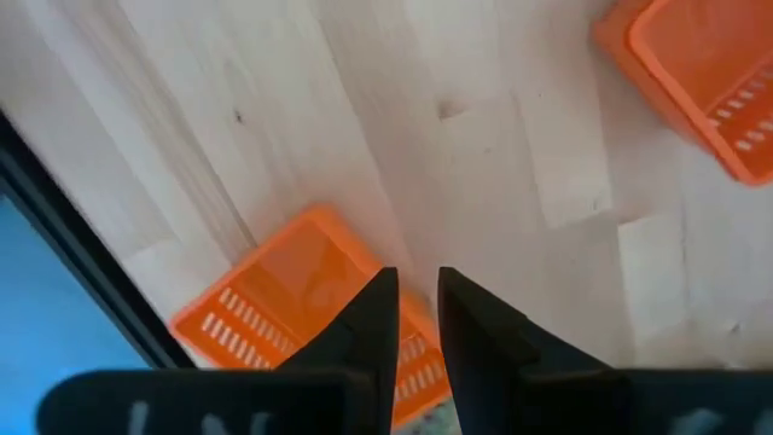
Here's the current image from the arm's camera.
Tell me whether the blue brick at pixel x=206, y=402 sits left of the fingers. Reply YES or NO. Not in view.
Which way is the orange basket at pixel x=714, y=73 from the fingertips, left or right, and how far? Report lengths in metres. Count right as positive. 0.18
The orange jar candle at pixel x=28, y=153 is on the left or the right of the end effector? Not visible.
